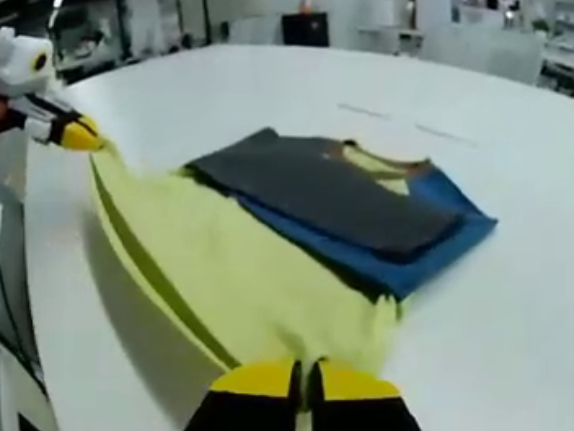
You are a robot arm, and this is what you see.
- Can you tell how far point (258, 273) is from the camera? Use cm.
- 26.1 cm.
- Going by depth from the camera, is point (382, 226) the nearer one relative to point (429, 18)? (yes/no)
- Yes.
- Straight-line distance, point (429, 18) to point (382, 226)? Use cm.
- 248.8 cm.
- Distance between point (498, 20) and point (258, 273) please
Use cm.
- 267.8 cm.
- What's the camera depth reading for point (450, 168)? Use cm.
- 38.6 cm.
